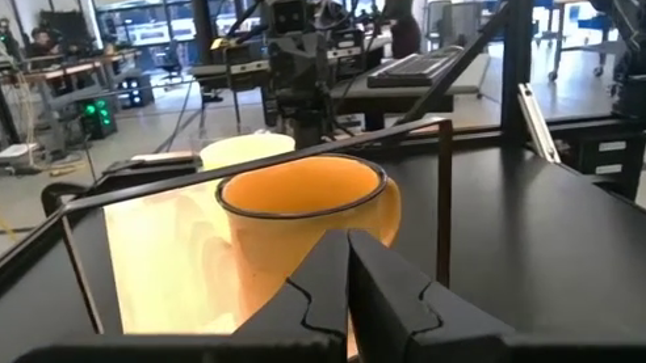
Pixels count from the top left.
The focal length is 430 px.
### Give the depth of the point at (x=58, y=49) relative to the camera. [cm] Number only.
433.1

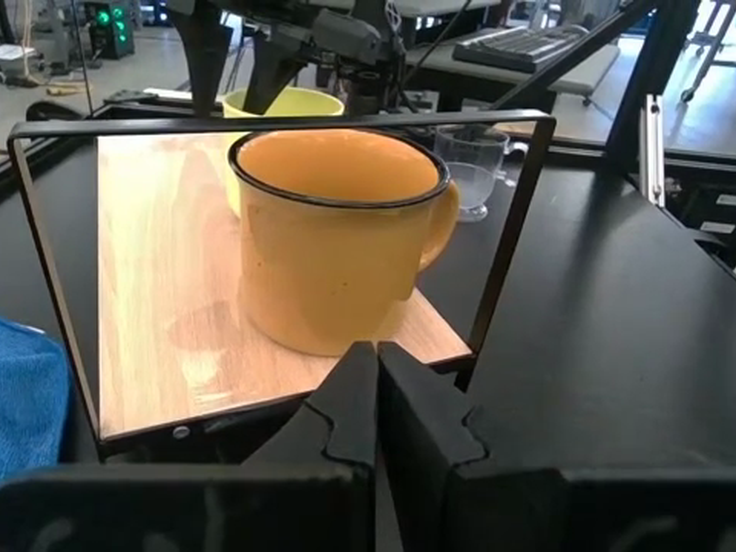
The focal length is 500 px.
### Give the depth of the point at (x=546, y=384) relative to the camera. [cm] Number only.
34.3

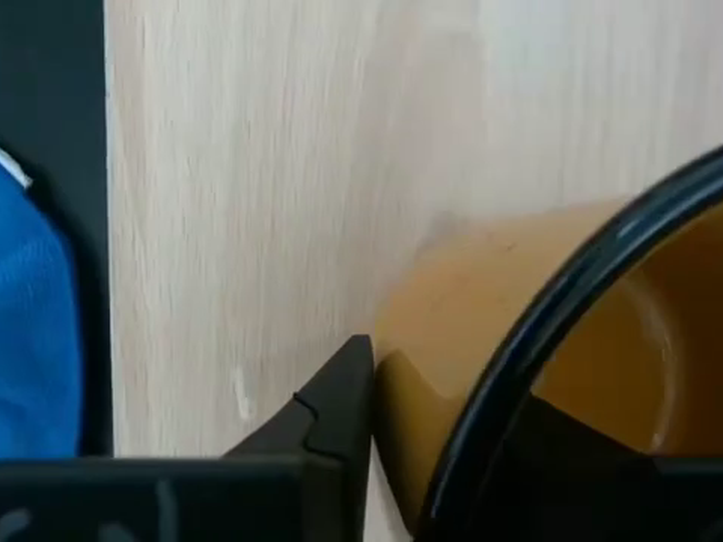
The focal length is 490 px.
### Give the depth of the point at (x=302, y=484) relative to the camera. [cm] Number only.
3.4

